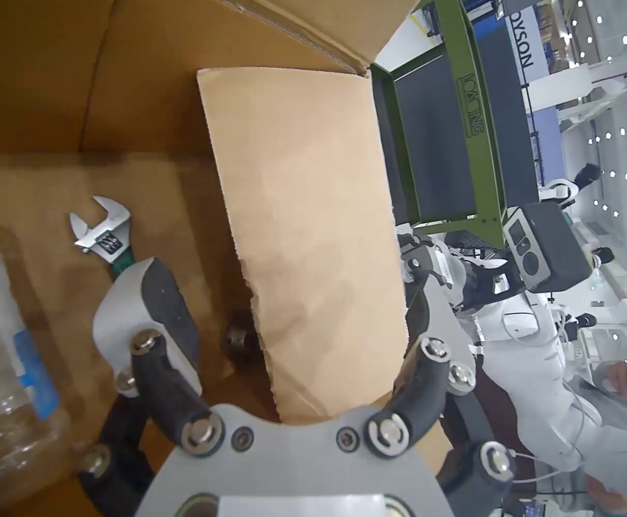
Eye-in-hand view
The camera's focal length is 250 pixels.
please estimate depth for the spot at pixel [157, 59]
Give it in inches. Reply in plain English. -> The z-distance from the camera to the spot at pixel [157, 59] is 4.3 in.
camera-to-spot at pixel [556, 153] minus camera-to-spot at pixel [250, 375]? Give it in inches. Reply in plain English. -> The spot at pixel [556, 153] is more remote from the camera than the spot at pixel [250, 375] by 83.3 in.
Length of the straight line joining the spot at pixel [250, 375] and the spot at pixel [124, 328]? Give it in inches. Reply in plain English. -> A straight line from the spot at pixel [250, 375] to the spot at pixel [124, 328] would be 7.6 in long.
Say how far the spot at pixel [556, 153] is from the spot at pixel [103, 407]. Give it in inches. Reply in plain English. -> The segment joining the spot at pixel [556, 153] and the spot at pixel [103, 407] has a length of 138.0 in.
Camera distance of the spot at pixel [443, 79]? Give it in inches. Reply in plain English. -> The range from the camera to the spot at pixel [443, 79] is 38.5 in.
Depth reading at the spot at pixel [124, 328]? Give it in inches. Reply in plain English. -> The estimated depth of the spot at pixel [124, 328] from the camera is 2.9 in.
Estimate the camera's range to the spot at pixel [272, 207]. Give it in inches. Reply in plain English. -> In this image, the depth of the spot at pixel [272, 207] is roughly 5.7 in.
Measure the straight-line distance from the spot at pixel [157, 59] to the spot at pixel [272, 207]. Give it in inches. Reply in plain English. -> The estimated distance from the spot at pixel [272, 207] to the spot at pixel [157, 59] is 3.5 in.
